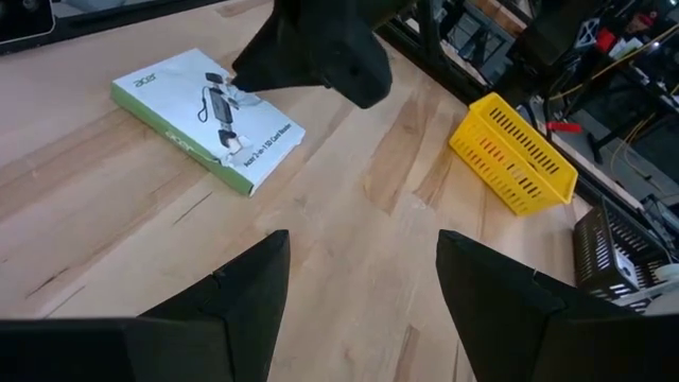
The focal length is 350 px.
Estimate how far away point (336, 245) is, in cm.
25.4
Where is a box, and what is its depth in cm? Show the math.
Position in the image: (229, 128)
Edge pixels: (146, 68), (277, 164)
Apparent size = √((277 - 146)² + (164 - 68)²) = 162 px
True size ≈ 11.4 cm
Distance = focal length · true size / apparent size = 350 · 11.4 / 162 = 24.6 cm
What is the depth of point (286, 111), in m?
0.32
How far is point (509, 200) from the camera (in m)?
0.41
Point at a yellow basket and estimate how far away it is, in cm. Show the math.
Position in the image: (505, 150)
Edge pixels: (468, 114), (557, 203)
Apparent size = √((557 - 468)² + (203 - 114)²) = 126 px
True size ≈ 13.7 cm
Distance = focal length · true size / apparent size = 350 · 13.7 / 126 = 38.1 cm
